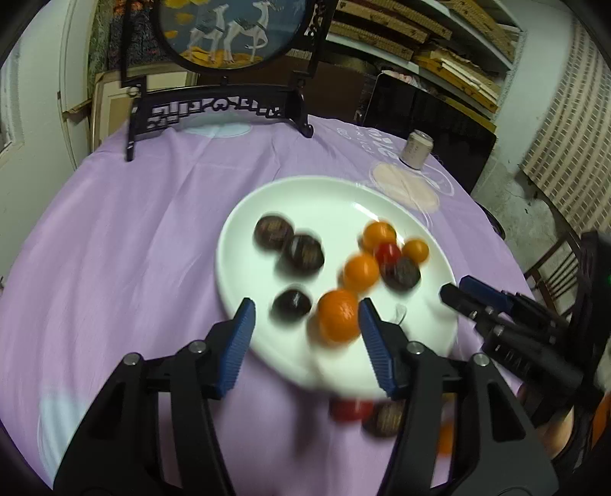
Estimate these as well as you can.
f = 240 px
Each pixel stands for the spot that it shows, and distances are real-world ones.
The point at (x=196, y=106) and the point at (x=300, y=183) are 296 millimetres apart.
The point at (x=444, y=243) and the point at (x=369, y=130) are 449 millimetres apart.
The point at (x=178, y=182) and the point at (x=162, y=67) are 988 millimetres apart.
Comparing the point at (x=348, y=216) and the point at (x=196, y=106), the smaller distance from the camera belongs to the point at (x=348, y=216).
